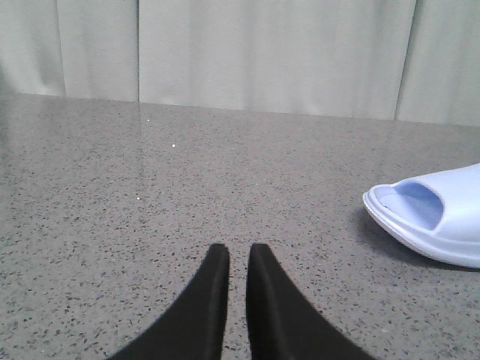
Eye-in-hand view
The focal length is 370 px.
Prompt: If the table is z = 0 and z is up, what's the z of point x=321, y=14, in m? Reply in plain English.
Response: Its height is 0.157m.

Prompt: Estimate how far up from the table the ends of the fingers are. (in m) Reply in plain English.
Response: The tips are 0.087m up.

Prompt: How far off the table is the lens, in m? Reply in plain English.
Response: The camera is at 0.164m.

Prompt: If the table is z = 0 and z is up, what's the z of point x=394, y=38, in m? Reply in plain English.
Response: Its height is 0.130m.

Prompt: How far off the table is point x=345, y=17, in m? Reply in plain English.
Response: Its height is 0.154m.

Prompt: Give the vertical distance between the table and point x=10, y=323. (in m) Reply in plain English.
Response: Its height is 0.000m.

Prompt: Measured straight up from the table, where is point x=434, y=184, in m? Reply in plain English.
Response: It's 0.046m up.

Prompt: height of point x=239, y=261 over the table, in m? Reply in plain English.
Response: Its height is 0.000m.

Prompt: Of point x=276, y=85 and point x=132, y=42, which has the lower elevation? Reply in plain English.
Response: Point x=276, y=85 is lower.

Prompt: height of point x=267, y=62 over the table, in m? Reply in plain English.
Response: Its height is 0.078m.

